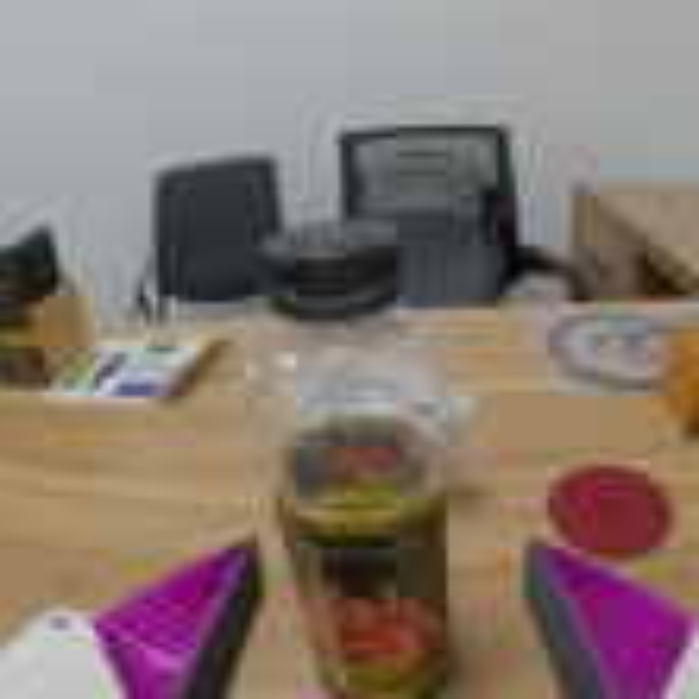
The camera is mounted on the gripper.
> Tell me the distance between the spot at [103, 141] and the spot at [122, 318].
(A) 3.69 m (B) 2.05 m (C) 1.14 m (D) 0.63 m
(D) 0.63 m
> From this vantage point, how far off is the spot at [626, 103]?
(A) 0.81 m (B) 1.44 m
(B) 1.44 m
> Now determine: the spot at [122, 318] or the spot at [393, 242], which is farther from the camera?
(A) the spot at [393, 242] (B) the spot at [122, 318]
(B) the spot at [122, 318]
> What is the distance between the spot at [393, 242] and the spot at [425, 179], measured point to point?
(A) 1.08 m (B) 0.54 m
(A) 1.08 m
